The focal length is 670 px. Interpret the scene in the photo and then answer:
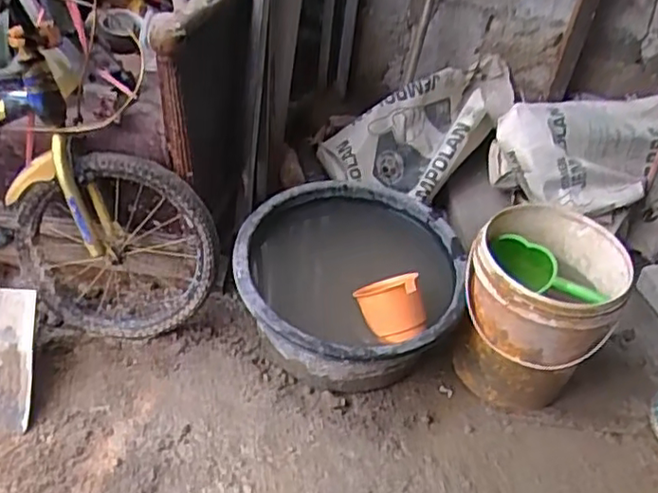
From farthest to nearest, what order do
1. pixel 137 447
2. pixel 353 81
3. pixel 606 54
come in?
pixel 353 81
pixel 606 54
pixel 137 447

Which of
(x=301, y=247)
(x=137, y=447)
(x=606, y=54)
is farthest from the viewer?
(x=606, y=54)

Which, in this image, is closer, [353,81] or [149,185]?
[149,185]

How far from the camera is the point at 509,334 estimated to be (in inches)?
53.14

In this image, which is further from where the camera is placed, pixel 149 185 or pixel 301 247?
pixel 301 247

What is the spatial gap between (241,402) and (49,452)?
39.6cm

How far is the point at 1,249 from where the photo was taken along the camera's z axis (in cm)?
161.9

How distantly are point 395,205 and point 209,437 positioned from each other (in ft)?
2.257

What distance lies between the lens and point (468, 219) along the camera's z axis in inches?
74.43

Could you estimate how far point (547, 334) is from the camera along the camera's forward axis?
1.305 meters

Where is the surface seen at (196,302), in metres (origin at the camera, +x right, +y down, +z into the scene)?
(-0.297, 0.127, 1.497)

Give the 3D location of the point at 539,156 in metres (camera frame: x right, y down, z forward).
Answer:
(0.524, -0.223, 1.656)

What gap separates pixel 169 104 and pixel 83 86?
224 millimetres

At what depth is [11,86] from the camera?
1291 millimetres

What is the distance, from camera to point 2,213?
1.609m

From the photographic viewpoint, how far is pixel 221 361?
152.4 cm

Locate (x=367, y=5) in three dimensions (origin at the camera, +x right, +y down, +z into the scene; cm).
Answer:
(11.0, -69.2, 191.0)

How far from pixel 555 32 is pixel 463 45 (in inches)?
10.13

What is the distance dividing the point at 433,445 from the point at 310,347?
36.0 cm

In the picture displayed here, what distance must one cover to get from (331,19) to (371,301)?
100.2 centimetres

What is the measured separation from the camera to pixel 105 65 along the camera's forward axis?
55.87 inches

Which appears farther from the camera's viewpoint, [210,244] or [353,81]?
[353,81]

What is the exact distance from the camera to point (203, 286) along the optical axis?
4.838 feet
